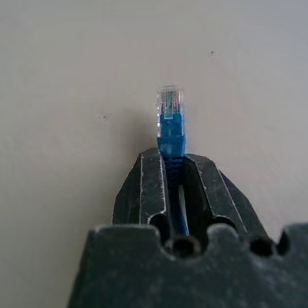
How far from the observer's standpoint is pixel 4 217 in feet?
0.328

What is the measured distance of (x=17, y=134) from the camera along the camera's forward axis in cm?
11.5

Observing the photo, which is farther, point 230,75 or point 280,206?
point 230,75

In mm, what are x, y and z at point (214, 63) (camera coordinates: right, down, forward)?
(31, -47, 130)

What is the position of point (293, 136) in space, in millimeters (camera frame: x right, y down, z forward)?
(64, -8, 116)

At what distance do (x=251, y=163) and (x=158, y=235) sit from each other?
6.6 cm

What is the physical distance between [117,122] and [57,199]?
1.65 inches

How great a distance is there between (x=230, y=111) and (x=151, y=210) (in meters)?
0.075

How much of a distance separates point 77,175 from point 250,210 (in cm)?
7.0

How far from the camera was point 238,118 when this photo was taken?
11.7cm

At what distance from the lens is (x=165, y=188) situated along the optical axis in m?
0.072

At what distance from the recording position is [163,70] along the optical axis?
125mm

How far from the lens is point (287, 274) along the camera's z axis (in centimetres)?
4.8

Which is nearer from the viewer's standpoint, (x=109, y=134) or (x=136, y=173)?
(x=136, y=173)

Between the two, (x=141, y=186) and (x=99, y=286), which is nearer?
(x=99, y=286)

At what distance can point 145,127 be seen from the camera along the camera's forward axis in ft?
0.369

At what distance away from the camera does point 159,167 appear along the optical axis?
0.093 metres

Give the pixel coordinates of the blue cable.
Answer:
[171,135]
